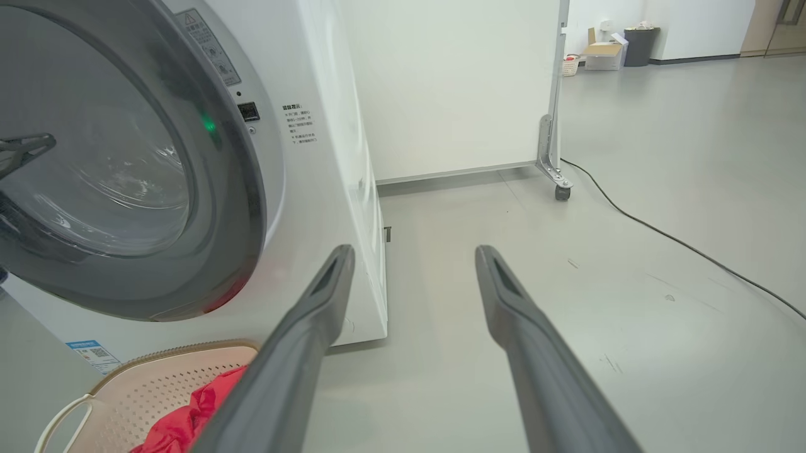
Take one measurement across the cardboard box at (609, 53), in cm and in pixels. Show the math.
True span: about 30.2 cm
Endpoints: (586, 48), (625, 57)
Span in pixels = sqrt((625 - 586)^2 + (57 - 48)^2) = 40 px
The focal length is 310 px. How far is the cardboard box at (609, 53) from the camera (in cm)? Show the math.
Distance = focal length * true span / span in pixels = 310 * 30.2 / 40 = 234.1 cm
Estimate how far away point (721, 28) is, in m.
2.249
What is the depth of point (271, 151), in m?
0.365
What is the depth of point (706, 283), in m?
0.597
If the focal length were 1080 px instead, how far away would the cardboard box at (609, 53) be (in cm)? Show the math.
Distance = focal length * true span / span in pixels = 1080 * 30.2 / 40 = 815.4 cm
